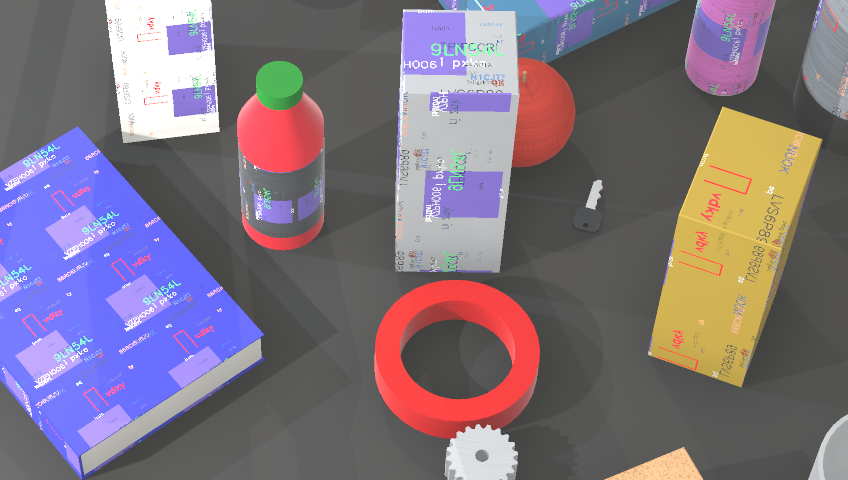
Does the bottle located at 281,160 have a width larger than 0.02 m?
yes
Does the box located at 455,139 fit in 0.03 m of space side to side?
no
